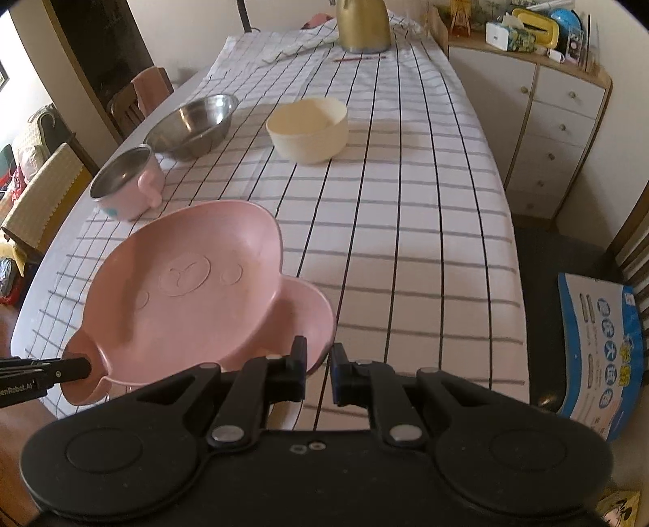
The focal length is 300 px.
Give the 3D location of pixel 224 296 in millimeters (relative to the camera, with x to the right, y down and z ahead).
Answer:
(-68, 15, 211)

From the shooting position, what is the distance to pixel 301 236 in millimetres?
339

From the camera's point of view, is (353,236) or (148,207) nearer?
(353,236)

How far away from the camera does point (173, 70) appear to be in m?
1.134

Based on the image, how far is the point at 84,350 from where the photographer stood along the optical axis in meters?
0.187

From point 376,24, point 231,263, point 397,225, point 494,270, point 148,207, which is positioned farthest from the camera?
point 376,24

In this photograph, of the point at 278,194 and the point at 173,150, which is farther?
the point at 173,150

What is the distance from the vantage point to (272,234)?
0.207 metres

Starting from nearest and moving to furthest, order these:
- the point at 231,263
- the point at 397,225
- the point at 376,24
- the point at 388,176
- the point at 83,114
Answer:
the point at 231,263 < the point at 397,225 < the point at 388,176 < the point at 376,24 < the point at 83,114

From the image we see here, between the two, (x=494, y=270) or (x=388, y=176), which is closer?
(x=494, y=270)

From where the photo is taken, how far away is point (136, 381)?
0.179 meters

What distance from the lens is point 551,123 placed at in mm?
706

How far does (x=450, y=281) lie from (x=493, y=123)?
874 millimetres

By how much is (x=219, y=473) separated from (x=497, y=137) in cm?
115.5

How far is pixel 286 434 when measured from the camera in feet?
0.189

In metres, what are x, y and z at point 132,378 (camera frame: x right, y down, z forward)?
(-0.136, 0.075, 0.181)

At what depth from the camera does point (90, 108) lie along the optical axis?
157.7 centimetres

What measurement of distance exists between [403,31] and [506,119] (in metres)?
0.449

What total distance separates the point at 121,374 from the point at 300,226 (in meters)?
0.246

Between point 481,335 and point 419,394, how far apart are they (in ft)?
0.673

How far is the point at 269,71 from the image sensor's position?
66.8 cm

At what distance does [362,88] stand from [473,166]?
0.307 m

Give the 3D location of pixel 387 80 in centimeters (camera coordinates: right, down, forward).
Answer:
(14.6, -42.0, 53.6)
